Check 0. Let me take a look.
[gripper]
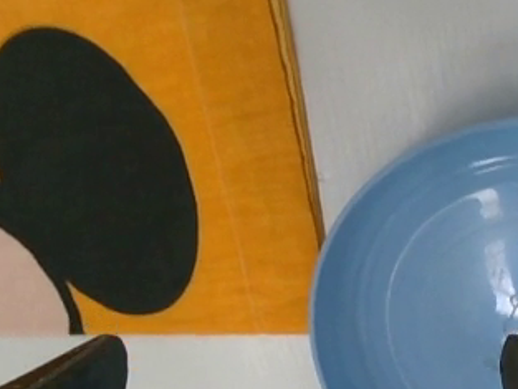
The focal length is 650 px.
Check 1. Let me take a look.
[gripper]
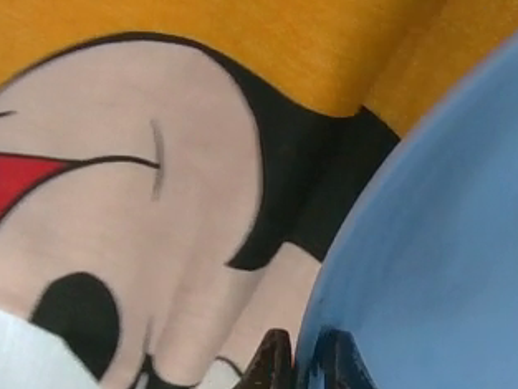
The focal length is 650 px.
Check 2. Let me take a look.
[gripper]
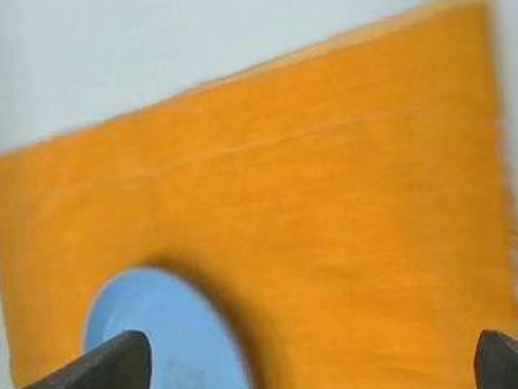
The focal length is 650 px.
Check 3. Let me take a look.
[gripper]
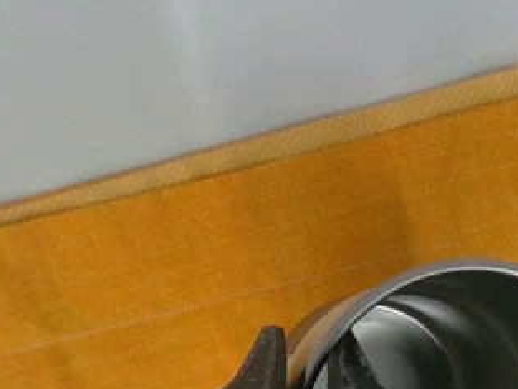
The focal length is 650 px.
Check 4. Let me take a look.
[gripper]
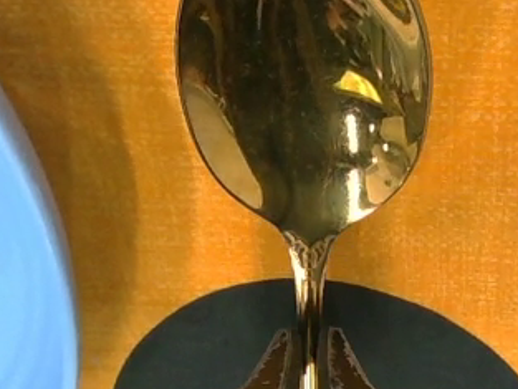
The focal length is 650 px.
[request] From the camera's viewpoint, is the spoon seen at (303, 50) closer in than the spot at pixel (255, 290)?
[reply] Yes
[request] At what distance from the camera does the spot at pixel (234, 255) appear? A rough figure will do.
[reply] 15 centimetres
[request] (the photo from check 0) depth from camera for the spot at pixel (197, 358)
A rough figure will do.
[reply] 37 centimetres
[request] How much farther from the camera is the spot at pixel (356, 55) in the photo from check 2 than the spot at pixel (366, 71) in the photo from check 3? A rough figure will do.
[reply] 17 centimetres
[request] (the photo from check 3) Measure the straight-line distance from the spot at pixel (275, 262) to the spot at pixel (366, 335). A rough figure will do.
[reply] 4 centimetres
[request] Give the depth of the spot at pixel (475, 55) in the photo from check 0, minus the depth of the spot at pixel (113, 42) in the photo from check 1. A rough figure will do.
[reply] 7 centimetres
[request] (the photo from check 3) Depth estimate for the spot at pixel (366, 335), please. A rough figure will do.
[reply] 22 centimetres
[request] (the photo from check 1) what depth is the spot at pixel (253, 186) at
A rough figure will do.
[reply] 19 centimetres
